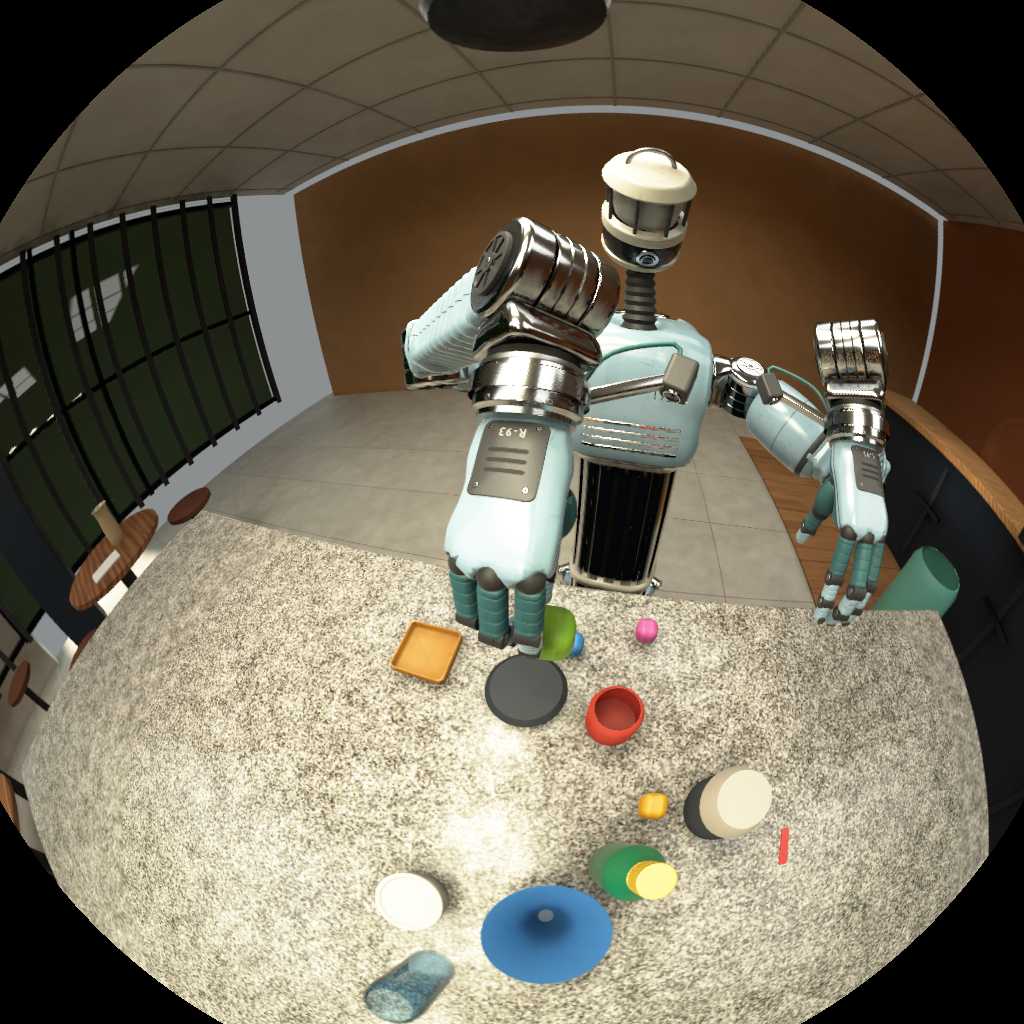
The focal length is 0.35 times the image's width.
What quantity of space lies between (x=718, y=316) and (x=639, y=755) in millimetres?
4009

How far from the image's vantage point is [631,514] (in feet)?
2.630

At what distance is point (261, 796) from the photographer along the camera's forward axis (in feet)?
0.978

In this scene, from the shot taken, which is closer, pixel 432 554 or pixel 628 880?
pixel 628 880

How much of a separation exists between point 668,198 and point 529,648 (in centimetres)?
54.7

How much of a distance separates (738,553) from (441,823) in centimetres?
205.4

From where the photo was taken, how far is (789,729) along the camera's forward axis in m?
0.329

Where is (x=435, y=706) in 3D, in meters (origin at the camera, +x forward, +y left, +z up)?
(0.438, 0.107, -0.273)

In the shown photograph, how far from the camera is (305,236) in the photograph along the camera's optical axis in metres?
3.234

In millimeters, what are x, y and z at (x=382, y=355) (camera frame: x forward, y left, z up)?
(4239, 1744, 2108)

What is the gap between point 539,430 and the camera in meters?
0.161

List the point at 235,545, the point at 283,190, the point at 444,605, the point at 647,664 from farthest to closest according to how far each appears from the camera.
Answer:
1. the point at 283,190
2. the point at 235,545
3. the point at 444,605
4. the point at 647,664

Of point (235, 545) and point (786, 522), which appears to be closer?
point (235, 545)

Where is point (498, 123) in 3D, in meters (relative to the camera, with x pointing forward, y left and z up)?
(2.072, 0.140, 4.035)

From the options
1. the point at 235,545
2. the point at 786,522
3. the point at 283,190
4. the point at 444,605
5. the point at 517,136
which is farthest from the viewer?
the point at 283,190

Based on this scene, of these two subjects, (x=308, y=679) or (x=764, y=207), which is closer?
(x=308, y=679)

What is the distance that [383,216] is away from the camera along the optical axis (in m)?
2.991

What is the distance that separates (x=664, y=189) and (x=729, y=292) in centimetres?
364.6

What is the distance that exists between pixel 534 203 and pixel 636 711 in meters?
4.109

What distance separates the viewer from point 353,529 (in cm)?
222.7

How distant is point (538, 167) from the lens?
237.6 centimetres

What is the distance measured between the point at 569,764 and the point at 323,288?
5486mm

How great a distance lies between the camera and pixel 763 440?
50.5 cm
